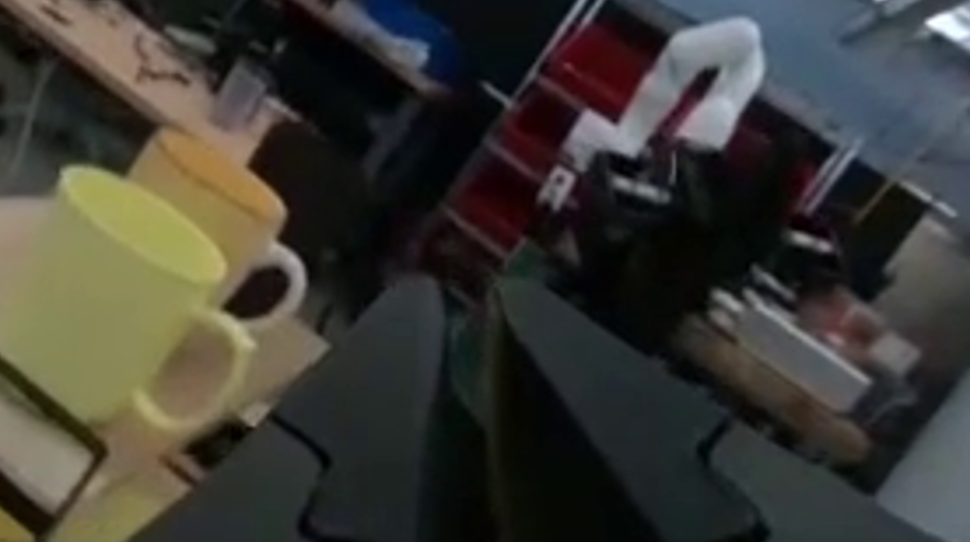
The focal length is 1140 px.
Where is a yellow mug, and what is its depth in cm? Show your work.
Location: (99, 305)
Endpoints: (25, 252), (243, 378)
Size in pixels = sqrt((243 - 25)**2 + (378 - 252)**2) = 252 px
True size ~ 11.0 cm
Distance from the camera = focal length * true size / size in pixels = 1140 * 11.0 / 252 = 49.8 cm
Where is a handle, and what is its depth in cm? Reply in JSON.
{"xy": [169, 424], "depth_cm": 50.8}
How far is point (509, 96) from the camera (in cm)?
463.9
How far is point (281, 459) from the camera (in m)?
0.069
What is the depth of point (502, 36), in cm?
475.9
